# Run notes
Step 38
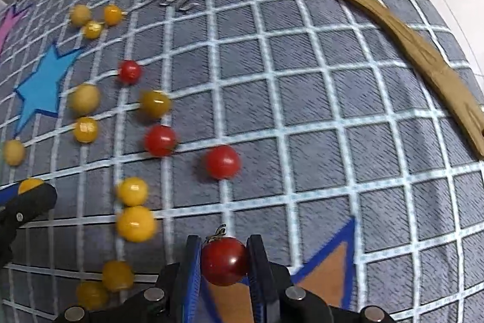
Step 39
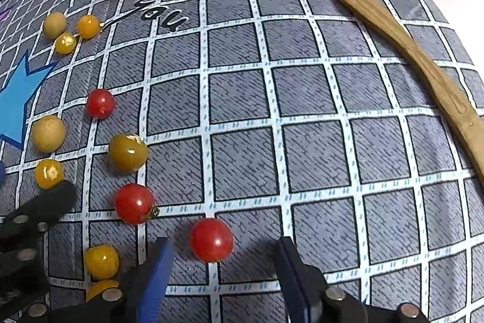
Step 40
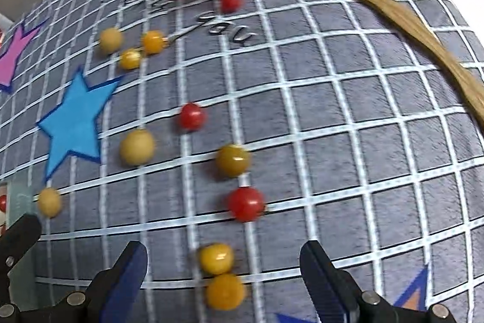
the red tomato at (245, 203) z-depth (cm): 15.3
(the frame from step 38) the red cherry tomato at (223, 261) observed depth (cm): 10.4
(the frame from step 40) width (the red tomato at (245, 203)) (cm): 2.1
